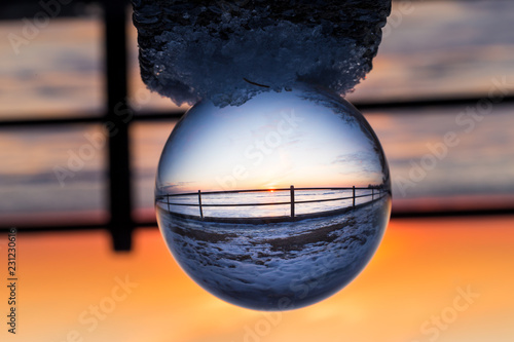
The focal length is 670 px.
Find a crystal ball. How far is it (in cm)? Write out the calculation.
Pixel: (272, 197)
Endpoints: (157, 216), (388, 179)
Span in pixels = √((388 − 157)² + (216 − 179)²) = 234 px
Actual span ≈ 7.9 cm
Depth = focal length × actual span / span in pixels = 670 × 7.9 / 234 = 22.6 cm
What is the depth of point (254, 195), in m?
0.216
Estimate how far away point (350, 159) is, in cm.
22.4
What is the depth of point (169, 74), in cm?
25.6
